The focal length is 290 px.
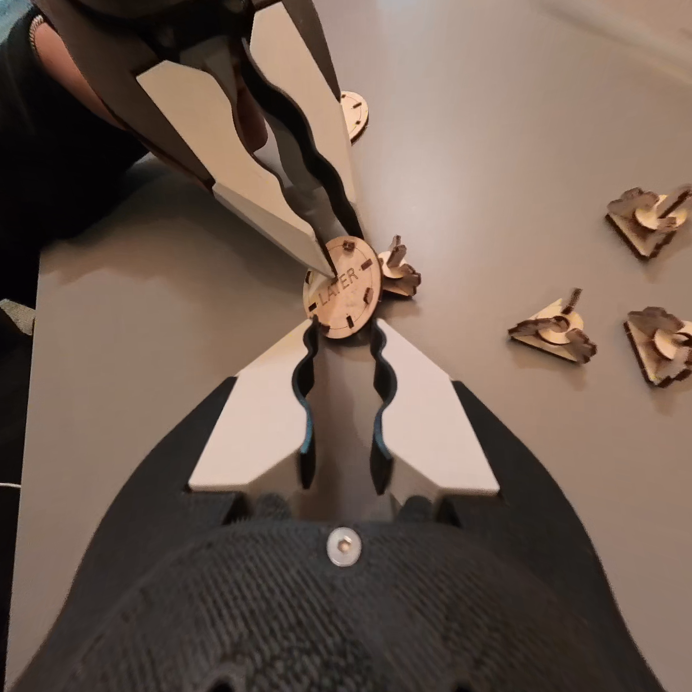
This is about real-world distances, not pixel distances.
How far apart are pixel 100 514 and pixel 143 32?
0.750 ft

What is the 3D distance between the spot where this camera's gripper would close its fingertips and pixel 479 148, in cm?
13.0

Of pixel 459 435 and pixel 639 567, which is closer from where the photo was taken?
pixel 459 435

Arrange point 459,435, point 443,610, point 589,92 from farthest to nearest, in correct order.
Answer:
1. point 589,92
2. point 459,435
3. point 443,610

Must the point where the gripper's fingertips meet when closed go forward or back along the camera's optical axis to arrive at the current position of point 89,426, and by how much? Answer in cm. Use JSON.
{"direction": "forward", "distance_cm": 3.2}

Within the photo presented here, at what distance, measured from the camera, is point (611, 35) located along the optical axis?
169 mm

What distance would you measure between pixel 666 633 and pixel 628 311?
0.118 meters

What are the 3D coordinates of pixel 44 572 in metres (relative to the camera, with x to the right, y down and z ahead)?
(-0.170, 0.128, 0.164)

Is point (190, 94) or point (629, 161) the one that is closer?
point (190, 94)

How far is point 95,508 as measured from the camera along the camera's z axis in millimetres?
167

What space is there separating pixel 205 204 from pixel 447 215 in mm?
173

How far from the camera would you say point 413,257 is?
0.162 metres

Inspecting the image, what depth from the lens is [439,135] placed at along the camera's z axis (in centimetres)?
18.1

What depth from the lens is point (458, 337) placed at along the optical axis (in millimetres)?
144

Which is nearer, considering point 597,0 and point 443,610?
point 443,610

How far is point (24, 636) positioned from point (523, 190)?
36.0 centimetres

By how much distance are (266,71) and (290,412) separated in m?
0.136

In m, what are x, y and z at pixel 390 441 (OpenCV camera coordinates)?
(0.011, 0.024, 0.073)

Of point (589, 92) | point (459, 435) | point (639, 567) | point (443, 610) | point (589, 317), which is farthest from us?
point (589, 92)

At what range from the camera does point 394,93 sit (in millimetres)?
200

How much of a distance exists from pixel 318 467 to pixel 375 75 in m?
0.265

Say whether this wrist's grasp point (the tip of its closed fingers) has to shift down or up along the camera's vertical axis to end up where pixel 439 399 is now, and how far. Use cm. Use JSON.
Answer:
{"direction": "down", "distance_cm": 3.0}

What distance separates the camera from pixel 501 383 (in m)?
0.133

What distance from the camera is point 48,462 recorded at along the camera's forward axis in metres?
0.185

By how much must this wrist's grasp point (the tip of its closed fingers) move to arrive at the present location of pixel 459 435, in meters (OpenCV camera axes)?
(0.029, 0.037, -0.078)

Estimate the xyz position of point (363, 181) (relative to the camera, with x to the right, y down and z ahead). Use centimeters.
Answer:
(1.1, -10.5, 18.6)

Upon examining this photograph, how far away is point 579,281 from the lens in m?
0.137
